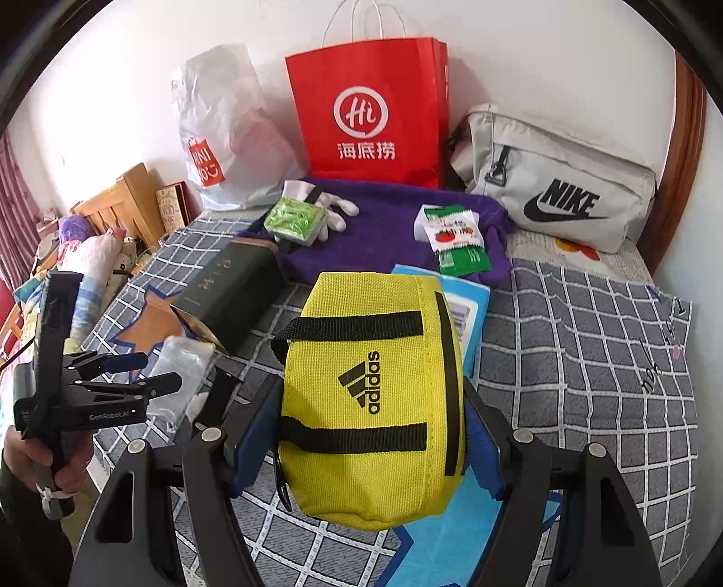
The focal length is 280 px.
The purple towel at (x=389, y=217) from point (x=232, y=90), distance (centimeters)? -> 33.3
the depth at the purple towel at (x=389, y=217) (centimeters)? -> 39.9
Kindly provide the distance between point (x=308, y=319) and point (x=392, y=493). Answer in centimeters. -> 7.8
